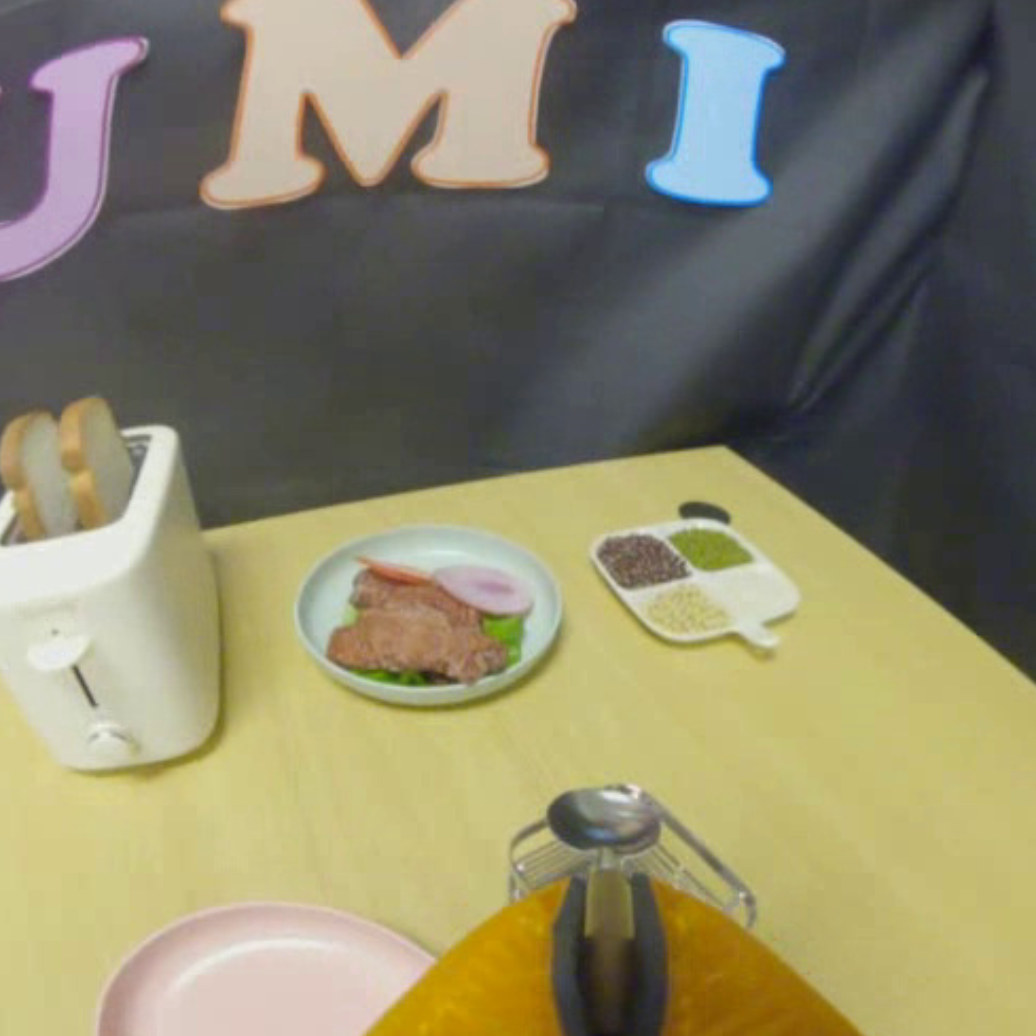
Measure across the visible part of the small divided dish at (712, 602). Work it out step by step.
Physical span ≈ 17.3 cm
Edges: (600, 575), (795, 588)
Apparent span = √((795 − 600)² + (588 − 575)²) = 195 px
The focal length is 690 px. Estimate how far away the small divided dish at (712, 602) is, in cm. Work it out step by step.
Distance = focal length × physical span / apparent span = 690 × 17.3 / 195 = 61.2 cm
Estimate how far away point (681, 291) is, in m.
0.727
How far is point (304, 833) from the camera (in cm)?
35.4
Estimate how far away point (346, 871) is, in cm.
34.0
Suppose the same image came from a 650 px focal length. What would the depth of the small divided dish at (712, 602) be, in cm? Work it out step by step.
Distance = focal length × physical span / apparent span = 650 × 17.3 / 195 = 57.7 cm
